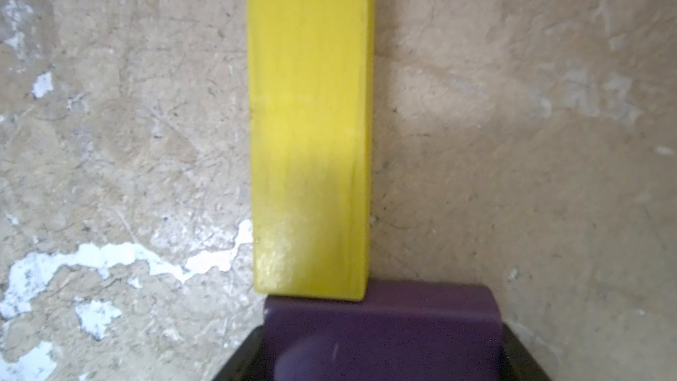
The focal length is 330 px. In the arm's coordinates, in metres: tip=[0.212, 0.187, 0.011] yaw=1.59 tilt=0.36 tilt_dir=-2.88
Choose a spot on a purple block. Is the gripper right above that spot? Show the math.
Purple block: pixel (399, 353)
Spot straight below the gripper: (377, 344)
Error right in the image ≈ 0.006 m
Error up in the image ≈ 0.006 m (measured in the arm's xy plane; from this camera angle, the point appears below the landing spot)
Image right, in the arm's axes = (cos(yaw), sin(yaw)) = (cos(1.59), sin(1.59)) = (-0.019, 1.000)
Image up, in the arm's axes = (-sin(yaw), cos(yaw)) = (-1.000, -0.019)
Move = error right × image right + error up × image up = 0.006 × (-0.019, 1.000) + 0.006 × (-1.000, -0.019) = (-0.006, 0.006) m
Goal = tip + move = (0.212, 0.187) + (-0.006, 0.006) = (0.206, 0.193) m
Length of the move = √((-0.006)² + 0.006²) = 0.008 m
Lined up (within 0.02 m)? 0.008 < 0.02, so yes
